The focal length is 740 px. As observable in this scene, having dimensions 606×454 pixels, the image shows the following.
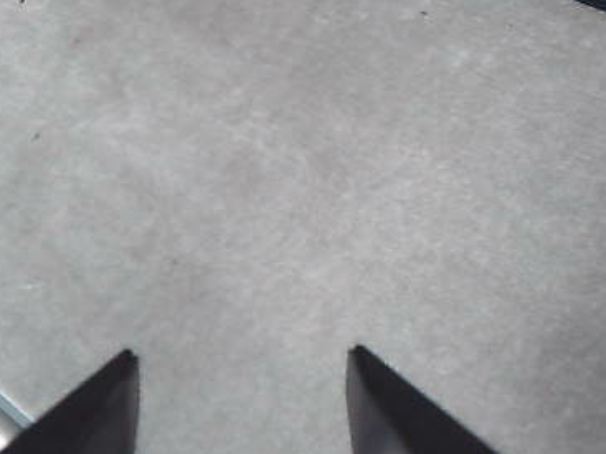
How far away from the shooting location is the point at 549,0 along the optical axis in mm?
294

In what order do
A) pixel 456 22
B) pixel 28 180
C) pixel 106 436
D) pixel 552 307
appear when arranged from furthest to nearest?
pixel 28 180 → pixel 456 22 → pixel 552 307 → pixel 106 436

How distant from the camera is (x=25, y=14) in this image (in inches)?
13.94

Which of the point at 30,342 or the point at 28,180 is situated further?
the point at 28,180

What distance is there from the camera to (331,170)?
0.297 m

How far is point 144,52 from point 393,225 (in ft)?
0.460

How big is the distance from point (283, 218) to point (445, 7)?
0.352ft

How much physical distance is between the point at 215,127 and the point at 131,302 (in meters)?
0.081

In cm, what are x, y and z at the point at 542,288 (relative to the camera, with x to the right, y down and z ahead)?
(8.2, 2.1, 26.8)

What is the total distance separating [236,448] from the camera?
27.9cm

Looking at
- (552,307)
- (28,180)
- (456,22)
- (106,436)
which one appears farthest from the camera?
(28,180)

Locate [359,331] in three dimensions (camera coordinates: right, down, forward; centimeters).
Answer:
(2.0, 3.8, 27.9)

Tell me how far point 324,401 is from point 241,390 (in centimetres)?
3.2

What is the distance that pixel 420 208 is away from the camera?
285mm

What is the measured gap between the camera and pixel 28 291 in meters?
0.315

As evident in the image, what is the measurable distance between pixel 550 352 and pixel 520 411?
0.88 inches

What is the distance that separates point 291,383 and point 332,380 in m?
0.016

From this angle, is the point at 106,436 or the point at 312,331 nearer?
the point at 106,436

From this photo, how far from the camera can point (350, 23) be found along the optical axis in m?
0.311

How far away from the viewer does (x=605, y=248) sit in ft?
0.876

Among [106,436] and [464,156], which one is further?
[464,156]

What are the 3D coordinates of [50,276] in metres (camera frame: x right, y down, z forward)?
(-0.109, 0.022, 0.315)

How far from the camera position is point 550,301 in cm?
26.7
